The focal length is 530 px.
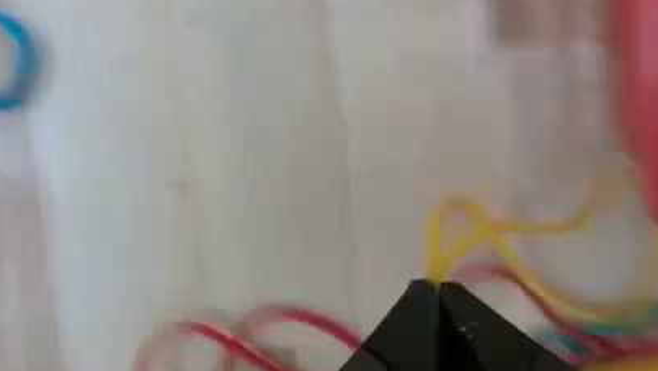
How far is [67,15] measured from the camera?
0.540 feet

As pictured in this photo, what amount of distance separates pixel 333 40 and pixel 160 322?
99 millimetres

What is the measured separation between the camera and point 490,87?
0.142 meters

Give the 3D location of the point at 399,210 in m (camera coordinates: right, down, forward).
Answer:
(0.020, 0.007, 0.150)

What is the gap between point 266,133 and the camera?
0.510 ft

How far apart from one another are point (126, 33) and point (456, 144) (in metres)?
0.099

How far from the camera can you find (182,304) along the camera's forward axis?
16.5 centimetres

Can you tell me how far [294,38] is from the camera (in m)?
0.152

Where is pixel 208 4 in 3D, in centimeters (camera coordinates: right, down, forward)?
(-3.3, -5.1, 15.6)

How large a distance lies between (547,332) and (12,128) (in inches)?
6.67

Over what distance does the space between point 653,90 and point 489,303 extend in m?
0.072

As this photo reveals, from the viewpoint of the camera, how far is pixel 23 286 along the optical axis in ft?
0.575

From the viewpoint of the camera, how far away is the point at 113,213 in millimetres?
167

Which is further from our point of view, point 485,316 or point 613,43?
point 613,43

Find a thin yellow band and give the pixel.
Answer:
(520, 236)

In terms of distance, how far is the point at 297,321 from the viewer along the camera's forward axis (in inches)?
6.22

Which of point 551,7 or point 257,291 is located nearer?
point 551,7
